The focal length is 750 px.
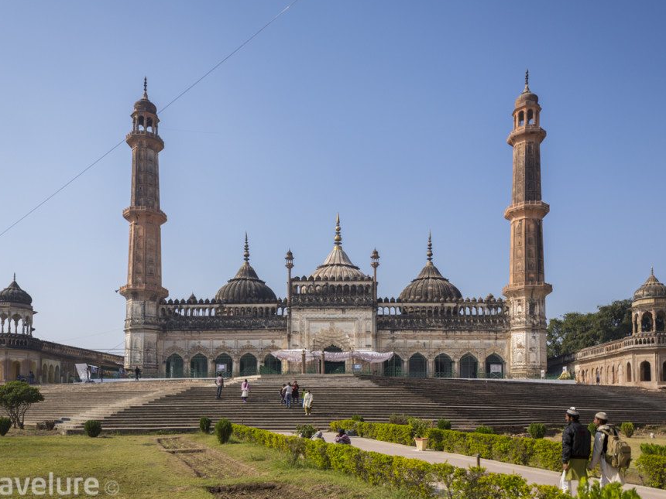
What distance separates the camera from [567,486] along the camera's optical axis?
10049mm

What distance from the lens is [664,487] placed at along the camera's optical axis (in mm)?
12509

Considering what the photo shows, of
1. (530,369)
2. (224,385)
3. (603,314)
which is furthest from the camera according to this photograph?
(603,314)

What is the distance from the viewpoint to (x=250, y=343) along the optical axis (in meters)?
48.6

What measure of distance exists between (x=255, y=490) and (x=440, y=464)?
330cm

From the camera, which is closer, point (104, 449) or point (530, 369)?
point (104, 449)

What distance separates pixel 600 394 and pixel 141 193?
30200mm

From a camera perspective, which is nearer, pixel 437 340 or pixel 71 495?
pixel 71 495

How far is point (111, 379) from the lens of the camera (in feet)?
135

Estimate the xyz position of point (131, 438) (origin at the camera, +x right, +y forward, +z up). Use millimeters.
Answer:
(-5802, 21533, -5438)

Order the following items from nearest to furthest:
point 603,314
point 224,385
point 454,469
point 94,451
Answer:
point 454,469 → point 94,451 → point 224,385 → point 603,314

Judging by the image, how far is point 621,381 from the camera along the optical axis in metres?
41.4

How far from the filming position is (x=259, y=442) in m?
18.3

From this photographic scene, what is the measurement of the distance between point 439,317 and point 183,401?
24476 millimetres

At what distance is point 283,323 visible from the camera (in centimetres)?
4856

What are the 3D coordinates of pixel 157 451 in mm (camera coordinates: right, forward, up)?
(-4155, 17726, -4790)

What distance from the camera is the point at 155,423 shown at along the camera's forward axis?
2406cm

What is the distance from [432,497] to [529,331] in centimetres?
3574

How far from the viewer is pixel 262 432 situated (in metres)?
18.1

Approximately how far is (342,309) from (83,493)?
119 ft

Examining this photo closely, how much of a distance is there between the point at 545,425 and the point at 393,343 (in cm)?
2240

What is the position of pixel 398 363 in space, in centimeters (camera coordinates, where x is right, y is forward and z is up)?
(419, 4783, -735)

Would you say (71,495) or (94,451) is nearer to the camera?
(71,495)
